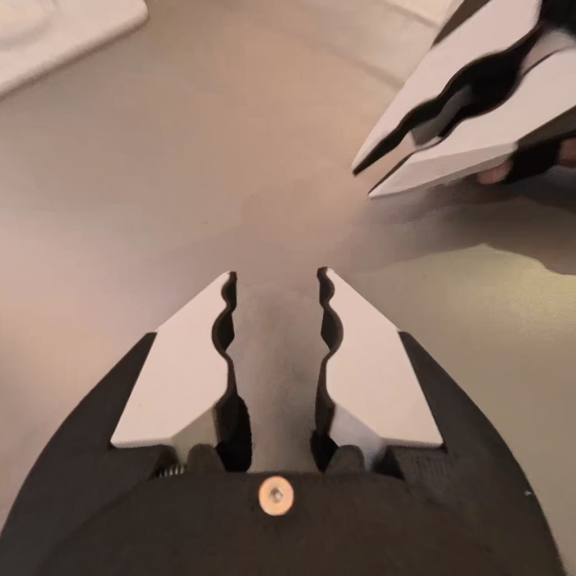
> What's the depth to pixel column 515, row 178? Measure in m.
approximately 0.182 m
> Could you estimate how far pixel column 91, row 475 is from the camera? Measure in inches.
approximately 2.1 in
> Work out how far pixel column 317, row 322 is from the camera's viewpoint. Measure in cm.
approximately 18.0 cm
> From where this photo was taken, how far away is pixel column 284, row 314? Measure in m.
approximately 0.181 m
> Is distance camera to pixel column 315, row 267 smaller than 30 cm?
yes
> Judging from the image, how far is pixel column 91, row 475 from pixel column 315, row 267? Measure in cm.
approximately 16.3 cm
